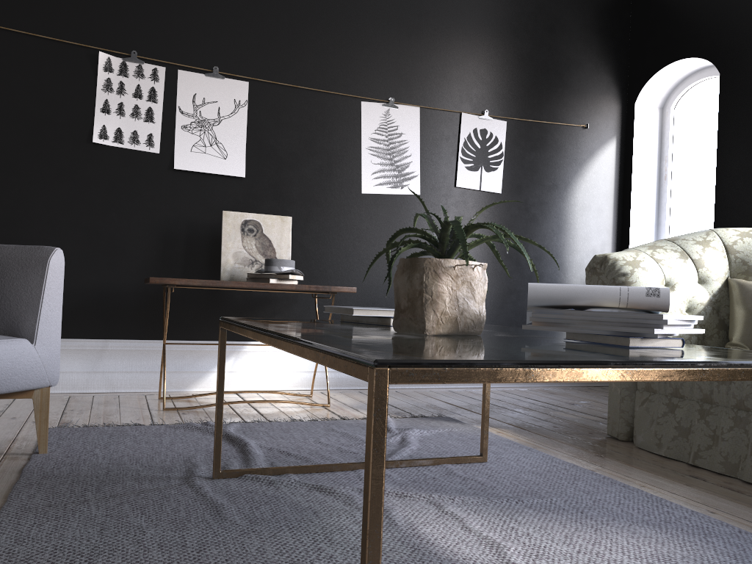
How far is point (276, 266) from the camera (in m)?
3.833
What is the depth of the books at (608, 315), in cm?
159.5
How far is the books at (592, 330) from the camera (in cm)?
164.4
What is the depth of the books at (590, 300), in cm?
166.5
